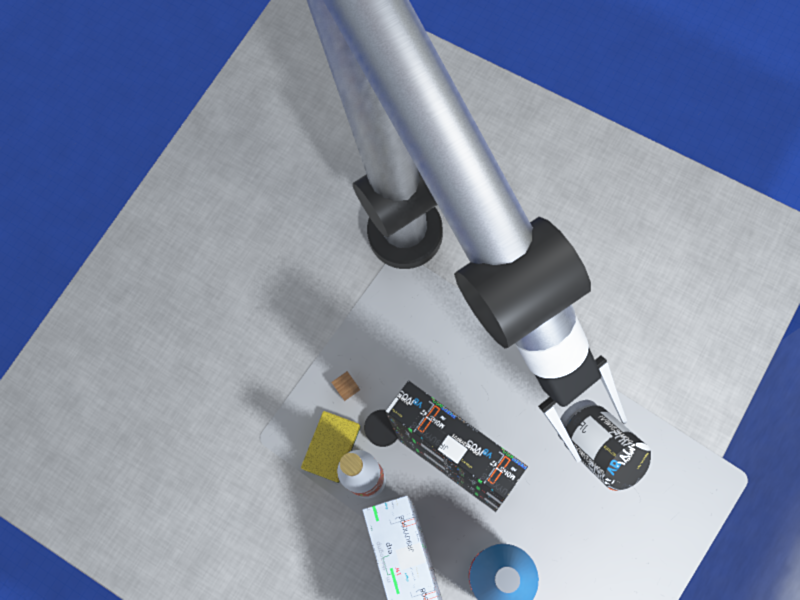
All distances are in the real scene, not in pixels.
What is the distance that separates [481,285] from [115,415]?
0.836 meters

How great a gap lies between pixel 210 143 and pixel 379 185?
474mm

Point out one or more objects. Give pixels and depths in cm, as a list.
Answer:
- bottle (361,474): 124.1 cm
- box (454,446): 113.8 cm

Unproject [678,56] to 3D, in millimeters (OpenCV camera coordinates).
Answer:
(733, -640, 2352)

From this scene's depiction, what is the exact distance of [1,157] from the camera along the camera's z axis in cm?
239.3

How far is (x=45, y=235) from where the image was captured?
2.321m

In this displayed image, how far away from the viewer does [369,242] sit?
1515 mm

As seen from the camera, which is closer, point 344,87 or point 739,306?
point 344,87

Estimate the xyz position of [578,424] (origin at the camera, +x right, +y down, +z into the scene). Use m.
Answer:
(0.227, 0.159, 1.139)

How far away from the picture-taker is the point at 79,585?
206.6 cm

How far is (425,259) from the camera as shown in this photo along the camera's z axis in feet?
4.934

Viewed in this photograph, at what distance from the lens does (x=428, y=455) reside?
1.307 m

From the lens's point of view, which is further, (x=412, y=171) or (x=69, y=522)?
(x=69, y=522)

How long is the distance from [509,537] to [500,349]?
30.0 cm

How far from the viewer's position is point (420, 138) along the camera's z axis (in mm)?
888

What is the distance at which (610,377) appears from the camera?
1081 mm

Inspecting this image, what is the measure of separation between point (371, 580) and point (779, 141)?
1.577m

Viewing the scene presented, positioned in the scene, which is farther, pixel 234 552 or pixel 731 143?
pixel 731 143
